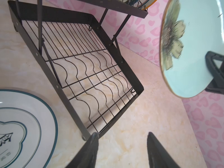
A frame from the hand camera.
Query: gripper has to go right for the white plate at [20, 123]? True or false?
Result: False.
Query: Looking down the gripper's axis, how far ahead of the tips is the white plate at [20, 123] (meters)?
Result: About 0.088 m.
